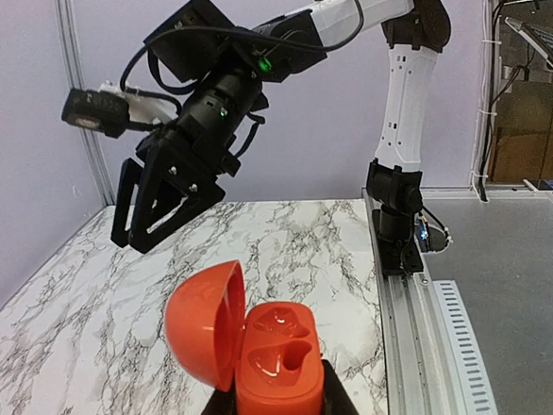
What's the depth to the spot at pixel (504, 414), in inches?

Depth: 9.4 inches.

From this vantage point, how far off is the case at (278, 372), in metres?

0.072 metres.

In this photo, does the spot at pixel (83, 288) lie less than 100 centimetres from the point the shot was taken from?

yes

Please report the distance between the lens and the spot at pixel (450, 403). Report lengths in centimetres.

27.1 centimetres, roughly.

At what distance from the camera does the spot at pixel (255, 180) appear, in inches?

31.0 inches or so.

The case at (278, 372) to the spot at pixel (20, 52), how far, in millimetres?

About 857 millimetres.

